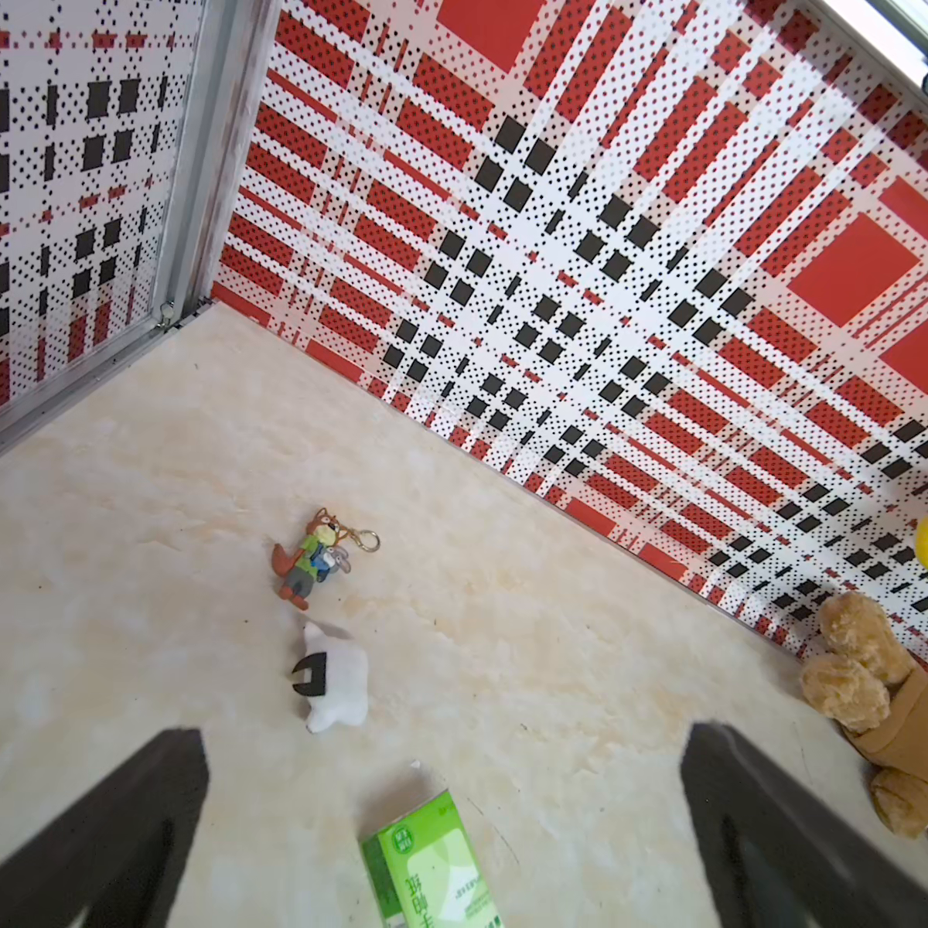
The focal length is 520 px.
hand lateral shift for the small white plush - left by 6.7 centimeters
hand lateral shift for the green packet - left by 0.4 centimeters
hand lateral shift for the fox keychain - left by 9.8 centimeters
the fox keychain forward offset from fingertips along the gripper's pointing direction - 23.9 centimeters
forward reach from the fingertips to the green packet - 8.6 centimeters
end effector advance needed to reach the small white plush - 17.8 centimeters
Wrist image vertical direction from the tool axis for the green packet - down
